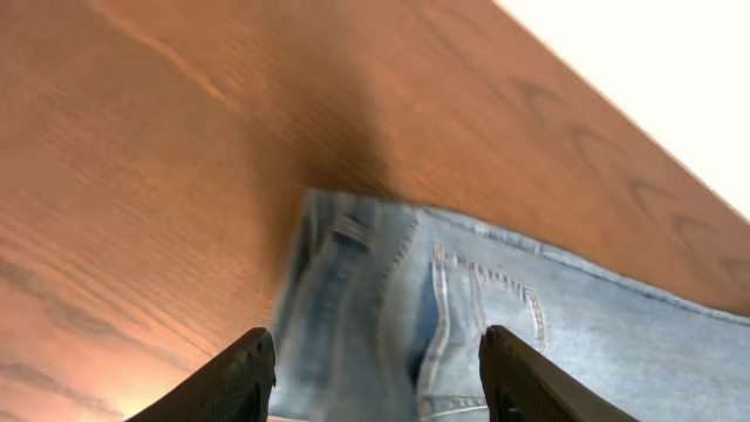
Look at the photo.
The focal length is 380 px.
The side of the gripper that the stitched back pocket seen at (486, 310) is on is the right.
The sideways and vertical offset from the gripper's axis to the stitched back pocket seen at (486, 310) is 10.8 cm right and 17.9 cm down.
